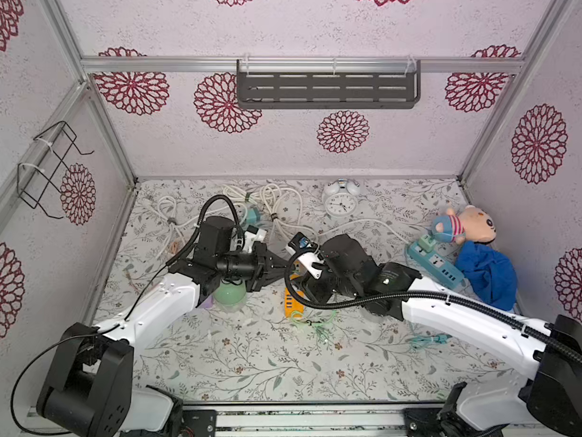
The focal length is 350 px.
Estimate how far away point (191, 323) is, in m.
0.910
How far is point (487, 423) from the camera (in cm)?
60.5
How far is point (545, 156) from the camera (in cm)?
91.3
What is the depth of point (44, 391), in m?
0.436
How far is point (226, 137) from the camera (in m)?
1.151
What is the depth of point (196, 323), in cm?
91.1
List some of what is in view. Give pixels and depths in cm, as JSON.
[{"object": "blue cloth", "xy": [488, 273], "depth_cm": 94.3}, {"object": "pig plush toy", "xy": [473, 225], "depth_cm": 101.4}, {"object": "white twin-bell alarm clock", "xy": [341, 196], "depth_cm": 106.9}, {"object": "black wire rack", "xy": [40, 183], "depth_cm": 77.6}]
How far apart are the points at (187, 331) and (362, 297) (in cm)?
51.6
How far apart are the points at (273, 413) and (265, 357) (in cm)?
12.1
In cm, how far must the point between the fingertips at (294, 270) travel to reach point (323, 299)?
10.4
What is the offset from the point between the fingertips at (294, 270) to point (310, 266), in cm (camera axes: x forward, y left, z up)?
-10.1, -2.9, 2.4
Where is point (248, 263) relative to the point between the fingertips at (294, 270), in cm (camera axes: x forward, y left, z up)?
-5.7, 9.5, 2.4
